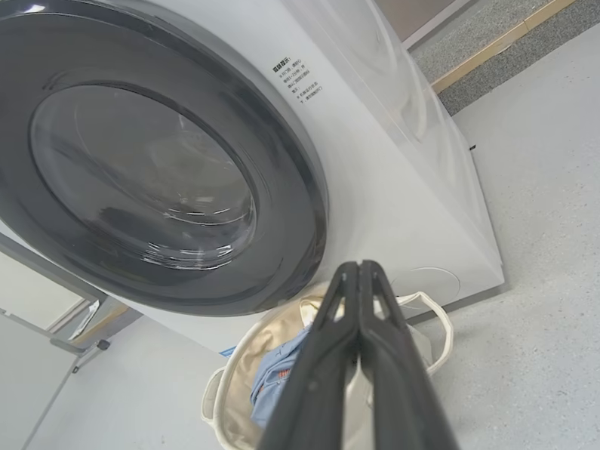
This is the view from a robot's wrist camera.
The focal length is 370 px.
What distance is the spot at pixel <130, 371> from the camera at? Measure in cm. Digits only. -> 166.1
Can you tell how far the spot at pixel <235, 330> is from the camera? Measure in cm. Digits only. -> 78.3
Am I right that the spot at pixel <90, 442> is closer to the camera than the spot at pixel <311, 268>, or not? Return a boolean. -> False
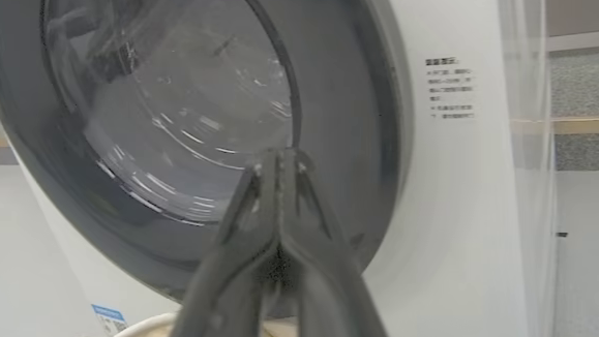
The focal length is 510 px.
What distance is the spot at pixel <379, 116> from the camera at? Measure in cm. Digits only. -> 35.5
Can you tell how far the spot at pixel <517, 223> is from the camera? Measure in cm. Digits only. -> 40.3
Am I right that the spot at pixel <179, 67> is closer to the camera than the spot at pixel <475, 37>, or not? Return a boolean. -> False
